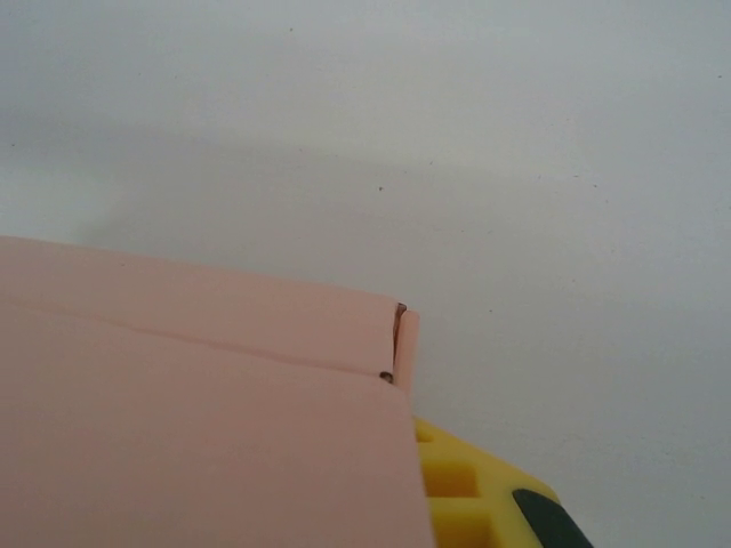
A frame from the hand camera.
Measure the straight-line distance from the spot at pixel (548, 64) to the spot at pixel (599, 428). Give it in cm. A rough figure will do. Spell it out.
Eighteen centimetres

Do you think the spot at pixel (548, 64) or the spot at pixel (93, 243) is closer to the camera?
The spot at pixel (93, 243)

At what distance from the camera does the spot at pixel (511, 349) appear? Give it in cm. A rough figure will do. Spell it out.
Seventeen centimetres

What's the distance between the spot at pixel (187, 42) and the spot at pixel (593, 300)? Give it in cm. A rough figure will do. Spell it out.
Twenty-four centimetres

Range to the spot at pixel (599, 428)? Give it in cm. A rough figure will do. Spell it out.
Sixteen centimetres

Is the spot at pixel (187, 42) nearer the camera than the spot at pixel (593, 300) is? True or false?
False

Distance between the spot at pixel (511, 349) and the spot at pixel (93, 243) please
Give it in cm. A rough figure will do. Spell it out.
Eighteen centimetres

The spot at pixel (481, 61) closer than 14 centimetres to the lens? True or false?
False

